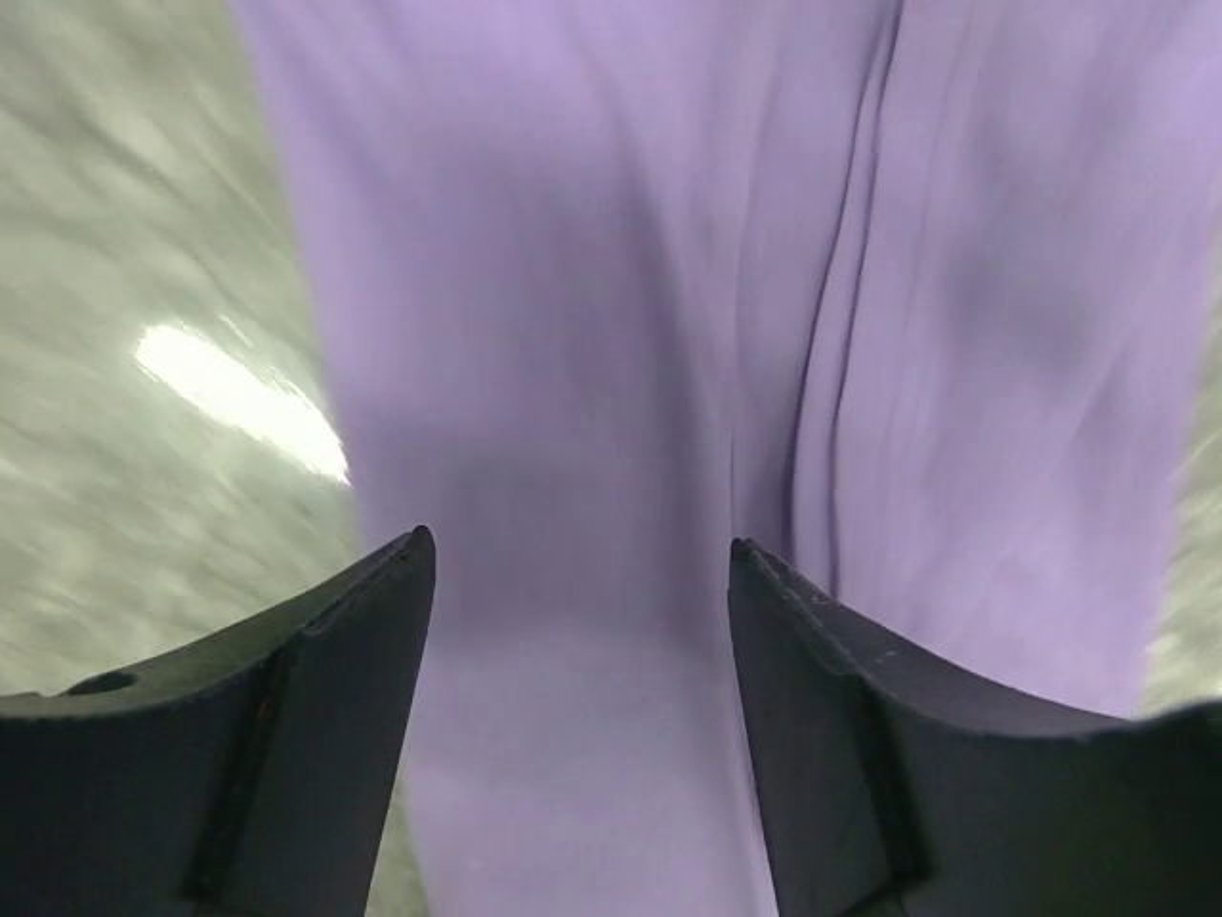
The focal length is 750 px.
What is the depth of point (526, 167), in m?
0.155
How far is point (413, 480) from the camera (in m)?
0.174
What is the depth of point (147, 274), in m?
0.152
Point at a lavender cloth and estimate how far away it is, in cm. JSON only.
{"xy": [829, 281], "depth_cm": 17.1}
